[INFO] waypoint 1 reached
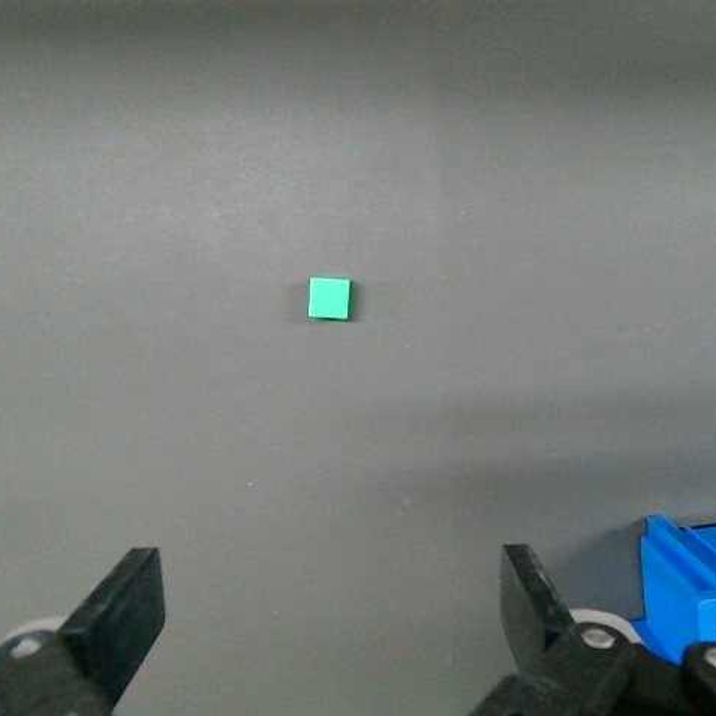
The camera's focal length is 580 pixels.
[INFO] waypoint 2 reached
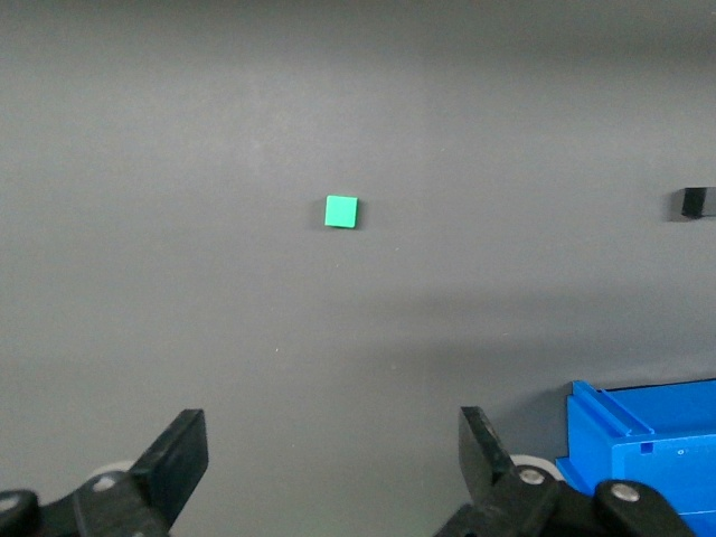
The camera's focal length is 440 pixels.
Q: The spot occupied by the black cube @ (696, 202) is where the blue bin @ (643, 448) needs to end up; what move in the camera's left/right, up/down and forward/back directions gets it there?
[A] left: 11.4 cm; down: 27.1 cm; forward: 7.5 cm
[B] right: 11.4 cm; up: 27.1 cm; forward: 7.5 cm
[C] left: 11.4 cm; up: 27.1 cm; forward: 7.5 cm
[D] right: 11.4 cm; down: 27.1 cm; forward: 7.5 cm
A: [B] right: 11.4 cm; up: 27.1 cm; forward: 7.5 cm
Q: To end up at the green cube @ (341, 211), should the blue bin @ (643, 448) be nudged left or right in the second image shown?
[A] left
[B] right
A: [A] left
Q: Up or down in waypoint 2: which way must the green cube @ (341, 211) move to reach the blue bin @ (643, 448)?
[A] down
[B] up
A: [A] down
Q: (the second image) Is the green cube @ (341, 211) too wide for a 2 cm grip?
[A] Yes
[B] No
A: [A] Yes
